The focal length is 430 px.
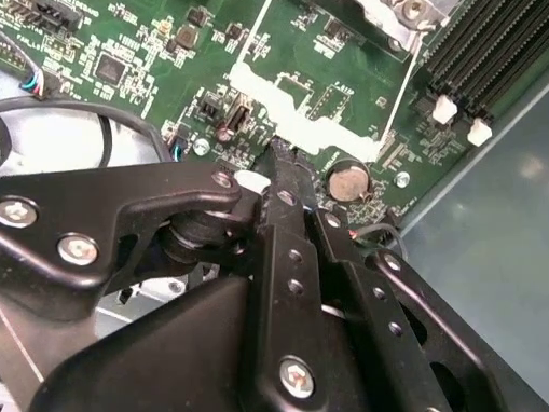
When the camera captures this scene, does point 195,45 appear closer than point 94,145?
Yes

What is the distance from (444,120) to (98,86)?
15.0 cm

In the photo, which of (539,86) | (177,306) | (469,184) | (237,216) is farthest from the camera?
(469,184)

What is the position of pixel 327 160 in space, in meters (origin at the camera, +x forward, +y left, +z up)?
(0.211, -0.026, 0.022)

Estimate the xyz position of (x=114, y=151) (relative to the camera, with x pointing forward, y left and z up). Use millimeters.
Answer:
(217, 83, 28)

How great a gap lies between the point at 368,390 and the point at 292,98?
141 mm

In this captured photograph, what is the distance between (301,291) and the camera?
0.083 metres

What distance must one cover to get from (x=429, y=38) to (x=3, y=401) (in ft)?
0.787

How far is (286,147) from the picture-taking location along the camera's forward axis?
0.550 feet

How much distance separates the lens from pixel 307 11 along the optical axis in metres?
0.171

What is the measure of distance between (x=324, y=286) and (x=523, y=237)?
0.575ft

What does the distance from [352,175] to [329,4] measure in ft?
0.255

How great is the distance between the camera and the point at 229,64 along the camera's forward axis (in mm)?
183

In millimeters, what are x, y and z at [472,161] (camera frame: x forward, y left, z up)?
(205, -93, 21)

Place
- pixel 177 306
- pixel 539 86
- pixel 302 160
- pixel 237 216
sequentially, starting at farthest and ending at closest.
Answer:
1. pixel 539 86
2. pixel 302 160
3. pixel 237 216
4. pixel 177 306

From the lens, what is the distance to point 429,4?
0.540 ft

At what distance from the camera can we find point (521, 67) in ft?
0.602

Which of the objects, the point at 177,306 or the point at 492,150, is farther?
the point at 492,150

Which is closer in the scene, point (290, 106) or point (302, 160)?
point (302, 160)

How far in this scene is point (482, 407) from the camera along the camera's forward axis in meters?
0.090

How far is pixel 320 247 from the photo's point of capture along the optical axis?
0.374ft

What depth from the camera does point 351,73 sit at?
0.186m

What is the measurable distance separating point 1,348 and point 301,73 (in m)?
0.155
